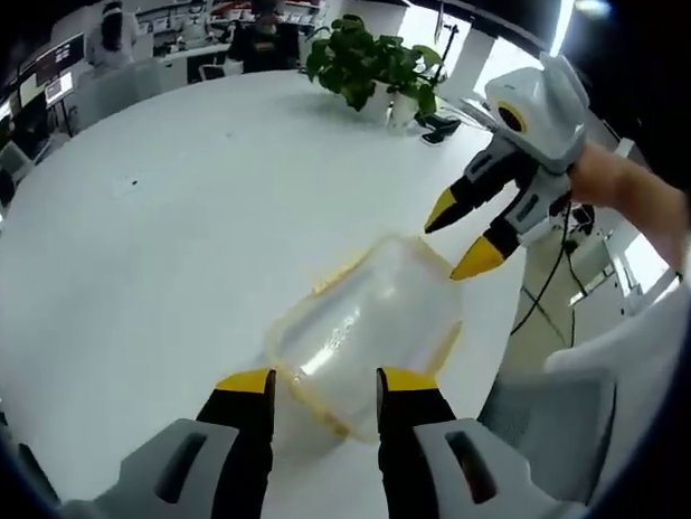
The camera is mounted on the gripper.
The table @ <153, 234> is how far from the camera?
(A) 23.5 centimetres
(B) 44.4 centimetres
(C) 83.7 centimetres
(A) 23.5 centimetres

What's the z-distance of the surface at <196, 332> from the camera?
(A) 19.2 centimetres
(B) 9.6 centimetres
(A) 19.2 centimetres

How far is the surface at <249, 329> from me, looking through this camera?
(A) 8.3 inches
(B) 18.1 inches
(A) 8.3 inches

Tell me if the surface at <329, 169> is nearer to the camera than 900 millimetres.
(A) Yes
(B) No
(A) Yes

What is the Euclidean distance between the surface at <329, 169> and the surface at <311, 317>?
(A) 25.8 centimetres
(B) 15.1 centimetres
(A) 25.8 centimetres

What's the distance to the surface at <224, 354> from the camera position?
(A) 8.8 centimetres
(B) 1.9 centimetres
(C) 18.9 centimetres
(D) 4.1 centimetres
(C) 18.9 centimetres

